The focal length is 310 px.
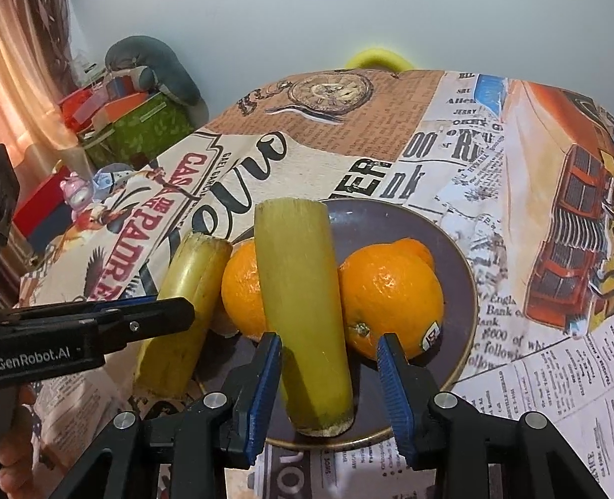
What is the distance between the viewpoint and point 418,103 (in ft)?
1.265

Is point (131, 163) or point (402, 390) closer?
point (402, 390)

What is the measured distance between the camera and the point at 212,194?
32.0cm

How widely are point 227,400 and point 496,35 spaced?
1276 mm

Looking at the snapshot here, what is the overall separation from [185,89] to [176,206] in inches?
49.43

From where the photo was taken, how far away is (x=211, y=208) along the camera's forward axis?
12.30 inches

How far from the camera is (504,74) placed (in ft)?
2.790

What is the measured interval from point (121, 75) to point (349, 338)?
63.64 inches

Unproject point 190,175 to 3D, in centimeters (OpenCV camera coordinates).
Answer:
(-15.8, -10.1, 39.0)

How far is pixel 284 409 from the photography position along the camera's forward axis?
0.155m

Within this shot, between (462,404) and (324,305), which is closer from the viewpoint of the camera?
(462,404)

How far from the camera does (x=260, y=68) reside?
1190 mm

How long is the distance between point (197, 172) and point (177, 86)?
1.196 metres

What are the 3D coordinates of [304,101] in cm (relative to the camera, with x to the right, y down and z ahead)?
(-0.7, -21.7, 41.6)

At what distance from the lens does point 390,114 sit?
37.9 cm

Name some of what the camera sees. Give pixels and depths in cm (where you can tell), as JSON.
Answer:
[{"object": "dark plate", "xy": [456, 277], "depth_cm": 17.9}, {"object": "soft toy", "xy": [152, 71], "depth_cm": 116.9}, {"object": "newspaper-print cloth", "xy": [585, 386]}]

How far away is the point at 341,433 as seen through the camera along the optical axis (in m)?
0.131

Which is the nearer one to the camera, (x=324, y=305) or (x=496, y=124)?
(x=324, y=305)
